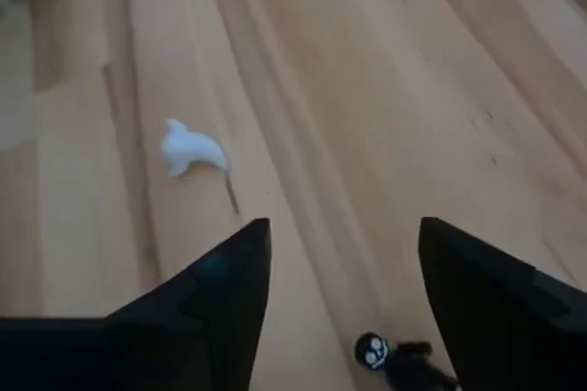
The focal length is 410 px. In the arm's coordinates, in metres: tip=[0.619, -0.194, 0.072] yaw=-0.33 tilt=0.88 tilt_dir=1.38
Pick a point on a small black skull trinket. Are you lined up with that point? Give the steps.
Small black skull trinket: at (384, 351)
Where the gripper would land, going straight down: (356, 287)
Error right in the picture ≈ 0.008 m
Error up in the picture ≈ -0.024 m
Picture right, in the arm's axes = (cos(yaw), sin(yaw)) = (cos(-0.33), sin(-0.33)) = (0.946, -0.324)
Picture up, in the arm's axes = (-sin(yaw), cos(yaw)) = (0.324, 0.946)
Move = error right × picture right + error up × picture up = 0.008 × (0.946, -0.324) + (-0.024) × (0.324, 0.946) = (0.000, -0.025) m
New position = tip + move = (0.619, -0.194) + (0.000, -0.025) = (0.619, -0.219) m
Distance to move = √(0.000² + (-0.025)²) = 0.025 m
Lined up (within 0.02 m)? 0.025 ≥ 0.02, so no
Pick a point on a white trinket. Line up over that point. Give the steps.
White trinket: at (191, 149)
Where the gripper would land, going straight down: (356, 287)
Error right in the picture ≈ -0.075 m
Error up in the picture ≈ 0.066 m
Picture right, in the arm's axes = (cos(yaw), sin(yaw)) = (cos(-0.33), sin(-0.33)) = (0.946, -0.324)
Picture up, in the arm's axes = (-sin(yaw), cos(yaw)) = (0.324, 0.946)
Move = error right × picture right + error up × picture up = -0.075 × (0.946, -0.324) + 0.066 × (0.324, 0.946) = (-0.050, 0.087) m
New position = tip + move = (0.619, -0.194) + (-0.050, 0.087) = (0.569, -0.107) m
Distance to move = √((-0.050)² + 0.087²) = 0.100 m
Lined up before moving (within 0.02 m)? 0.100 ≥ 0.02, so no
